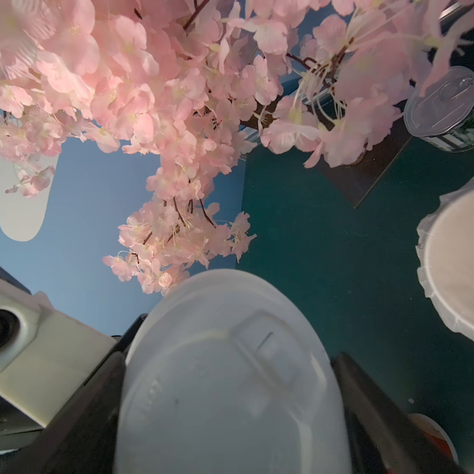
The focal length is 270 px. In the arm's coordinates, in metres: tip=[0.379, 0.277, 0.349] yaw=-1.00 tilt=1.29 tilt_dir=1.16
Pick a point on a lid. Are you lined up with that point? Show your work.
Lid: pixel (230, 394)
Where the gripper would land if lowered straight down: (225, 379)
Gap right in the image ≈ 0.012 m
Gap up in the image ≈ -0.003 m
Image right, in the arm's axes = (cos(yaw), sin(yaw)) = (cos(-1.00), sin(-1.00)) = (0.540, -0.841)
Image up, in the arm's axes = (-sin(yaw), cos(yaw)) = (0.841, 0.540)
Move = gap right × image right + gap up × image up = 0.012 × (0.540, -0.841) + (-0.003) × (0.841, 0.540) = (0.004, -0.012) m
Goal = tip + move = (0.379, 0.277) + (0.004, -0.012) = (0.383, 0.265) m
Length of the move = √(0.004² + (-0.012)²) = 0.013 m
Lined up (within 0.02 m)? 0.013 < 0.02, so yes
